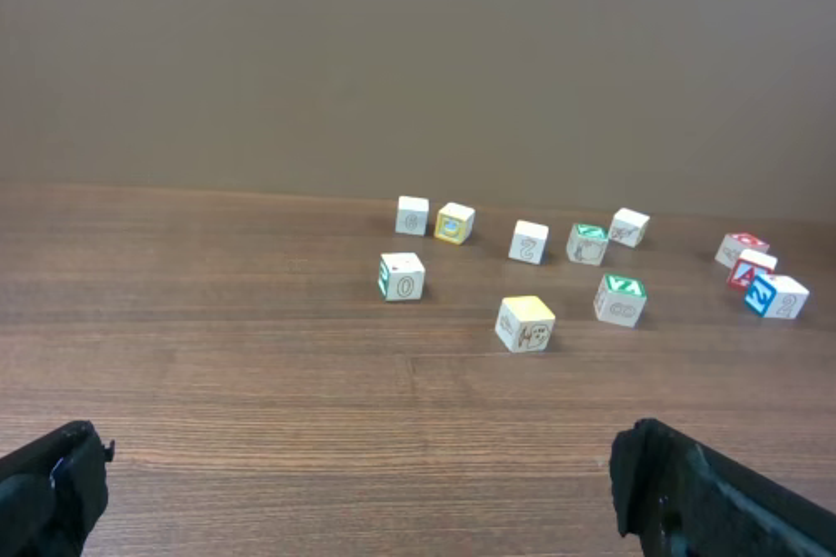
Question: Please report the distance between the lens and the oval-marked cube at pixel (526, 321).
Answer: about 392 mm

Question: The oval-marked cube at pixel (526, 321) less wide than 25 mm?
Answer: no

